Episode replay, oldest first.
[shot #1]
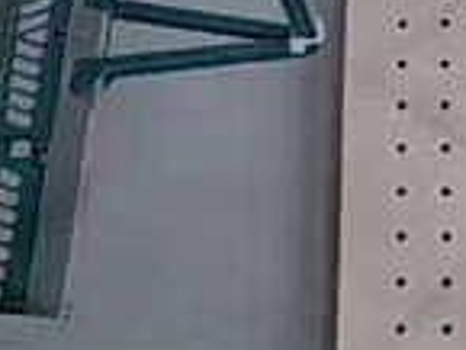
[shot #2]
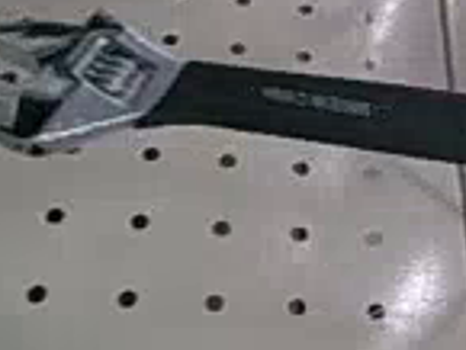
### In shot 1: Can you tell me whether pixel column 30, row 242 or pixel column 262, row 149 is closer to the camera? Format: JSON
{"result": "pixel column 30, row 242"}

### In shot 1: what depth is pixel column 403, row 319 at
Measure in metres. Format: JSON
{"result_m": 0.430}

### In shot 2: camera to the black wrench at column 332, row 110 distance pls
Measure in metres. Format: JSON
{"result_m": 0.184}

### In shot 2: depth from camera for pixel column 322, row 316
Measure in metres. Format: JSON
{"result_m": 0.249}

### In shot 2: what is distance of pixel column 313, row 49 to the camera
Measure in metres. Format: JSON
{"result_m": 0.310}

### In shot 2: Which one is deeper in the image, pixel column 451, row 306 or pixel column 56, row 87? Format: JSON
{"result": "pixel column 451, row 306"}

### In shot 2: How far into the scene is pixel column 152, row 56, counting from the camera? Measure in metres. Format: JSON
{"result_m": 0.187}

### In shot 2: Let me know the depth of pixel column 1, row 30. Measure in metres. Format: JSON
{"result_m": 0.186}

